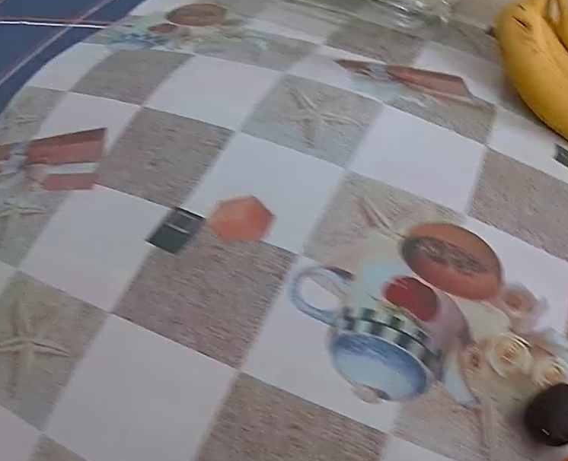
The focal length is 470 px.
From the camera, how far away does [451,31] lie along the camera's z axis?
14.47 inches

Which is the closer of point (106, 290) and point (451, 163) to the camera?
point (106, 290)

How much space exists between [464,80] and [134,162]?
23.1 centimetres

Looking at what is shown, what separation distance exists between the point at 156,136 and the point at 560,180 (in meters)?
0.240

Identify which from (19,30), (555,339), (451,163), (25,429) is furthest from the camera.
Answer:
(19,30)

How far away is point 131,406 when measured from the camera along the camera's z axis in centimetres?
17.4

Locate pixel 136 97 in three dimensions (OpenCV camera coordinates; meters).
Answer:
(-0.094, -0.090, 0.286)

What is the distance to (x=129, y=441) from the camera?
165mm

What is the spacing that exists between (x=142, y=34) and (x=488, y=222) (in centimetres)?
29.4

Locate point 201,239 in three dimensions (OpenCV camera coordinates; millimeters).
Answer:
(-39, 3, 223)

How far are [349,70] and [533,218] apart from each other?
0.156 m

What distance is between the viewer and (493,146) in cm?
26.7

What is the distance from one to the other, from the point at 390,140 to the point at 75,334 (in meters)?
0.194

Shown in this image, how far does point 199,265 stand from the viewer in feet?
0.703

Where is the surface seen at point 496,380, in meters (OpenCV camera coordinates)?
(0.092, 0.062, 0.180)

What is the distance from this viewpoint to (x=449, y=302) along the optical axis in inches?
8.02

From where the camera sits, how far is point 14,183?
253 millimetres

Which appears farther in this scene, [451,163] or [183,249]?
[451,163]

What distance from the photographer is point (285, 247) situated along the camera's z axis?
0.721 feet

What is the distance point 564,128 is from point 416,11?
125 millimetres

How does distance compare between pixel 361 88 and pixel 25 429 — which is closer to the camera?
pixel 25 429

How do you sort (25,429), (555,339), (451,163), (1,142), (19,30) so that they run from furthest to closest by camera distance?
(19,30), (1,142), (451,163), (555,339), (25,429)

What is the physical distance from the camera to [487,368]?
18.4cm
